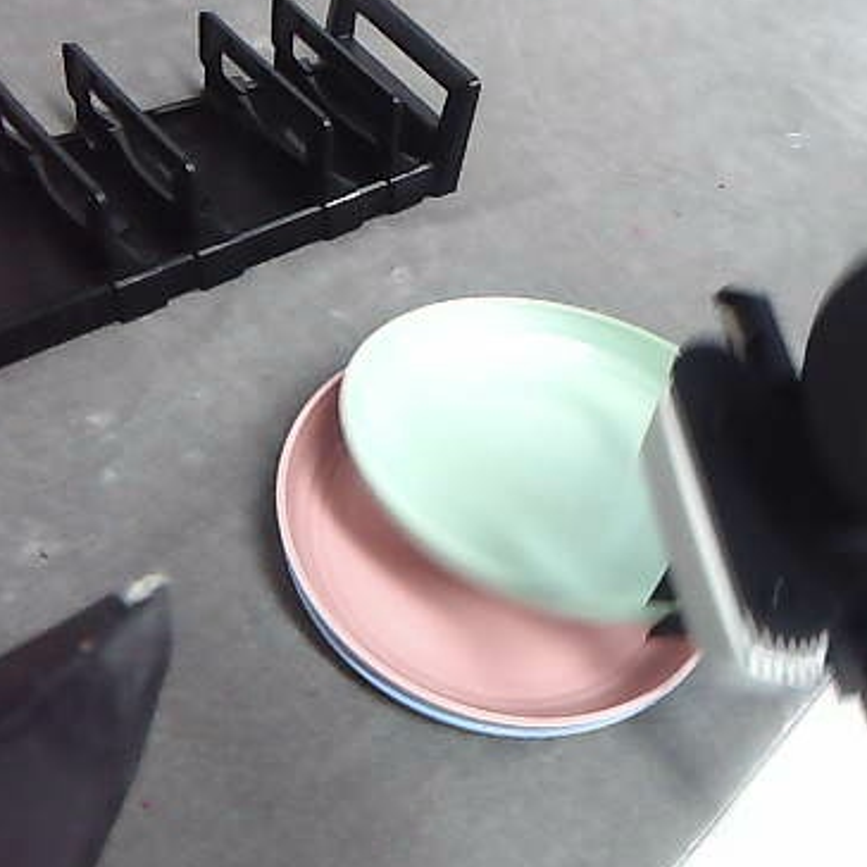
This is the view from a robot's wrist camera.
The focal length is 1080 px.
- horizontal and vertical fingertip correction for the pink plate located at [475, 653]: left 1.8 inches, then down 8.1 inches
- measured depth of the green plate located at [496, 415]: 20.6 inches
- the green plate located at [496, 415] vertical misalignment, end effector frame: down 5.7 inches
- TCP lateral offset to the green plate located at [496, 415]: left 1.6 inches
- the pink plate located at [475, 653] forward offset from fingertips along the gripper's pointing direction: 10.6 inches
